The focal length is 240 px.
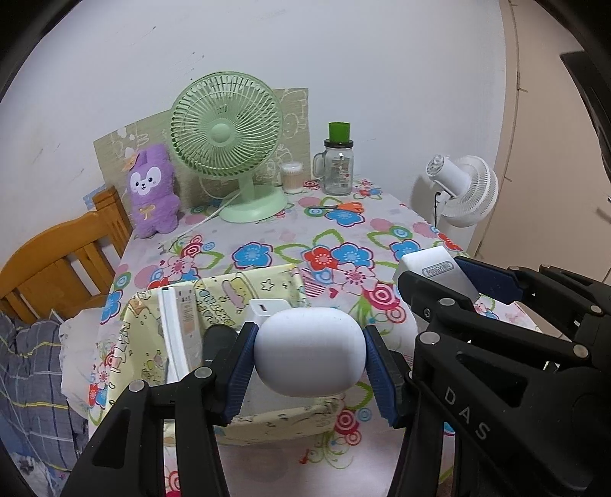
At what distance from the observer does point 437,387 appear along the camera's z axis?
55 millimetres

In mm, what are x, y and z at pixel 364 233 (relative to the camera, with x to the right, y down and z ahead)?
(112, -67, 452)

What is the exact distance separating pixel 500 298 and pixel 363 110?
0.696m

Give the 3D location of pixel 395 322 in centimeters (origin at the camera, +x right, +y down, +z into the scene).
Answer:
(11.9, 7.4, 29.6)

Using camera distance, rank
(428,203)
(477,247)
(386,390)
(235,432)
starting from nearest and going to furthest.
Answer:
(386,390) < (235,432) < (428,203) < (477,247)

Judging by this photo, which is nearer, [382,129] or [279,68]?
[279,68]

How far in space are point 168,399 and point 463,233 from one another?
1.482m

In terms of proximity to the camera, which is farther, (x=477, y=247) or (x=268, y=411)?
(x=477, y=247)

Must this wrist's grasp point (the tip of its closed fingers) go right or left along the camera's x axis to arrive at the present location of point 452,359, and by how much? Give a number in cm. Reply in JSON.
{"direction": "right", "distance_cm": 4.2}

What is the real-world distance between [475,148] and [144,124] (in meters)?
1.305

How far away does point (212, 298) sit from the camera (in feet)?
0.789

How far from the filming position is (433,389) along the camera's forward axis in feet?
0.185

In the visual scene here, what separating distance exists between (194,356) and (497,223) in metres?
1.455

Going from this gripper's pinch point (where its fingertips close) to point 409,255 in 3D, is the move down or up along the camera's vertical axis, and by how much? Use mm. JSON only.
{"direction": "up", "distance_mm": 42}

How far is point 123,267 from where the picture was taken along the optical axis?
0.407 m

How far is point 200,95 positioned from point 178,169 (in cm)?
27.9

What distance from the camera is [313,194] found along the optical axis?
598mm

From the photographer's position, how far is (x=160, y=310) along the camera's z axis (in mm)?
182

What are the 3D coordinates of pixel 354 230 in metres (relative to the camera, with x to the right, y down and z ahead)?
(0.094, -0.074, 0.461)

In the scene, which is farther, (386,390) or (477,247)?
(477,247)

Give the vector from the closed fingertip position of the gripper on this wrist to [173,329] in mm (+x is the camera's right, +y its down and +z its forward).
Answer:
(-121, 21, 53)

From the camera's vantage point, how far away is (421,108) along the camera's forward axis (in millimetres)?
622

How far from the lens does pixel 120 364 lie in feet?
0.504

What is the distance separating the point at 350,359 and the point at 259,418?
0.274 ft

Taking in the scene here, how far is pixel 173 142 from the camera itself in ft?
1.113

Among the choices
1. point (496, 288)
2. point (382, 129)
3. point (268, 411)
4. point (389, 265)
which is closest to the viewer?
point (496, 288)

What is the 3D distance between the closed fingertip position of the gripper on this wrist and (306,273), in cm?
24.2
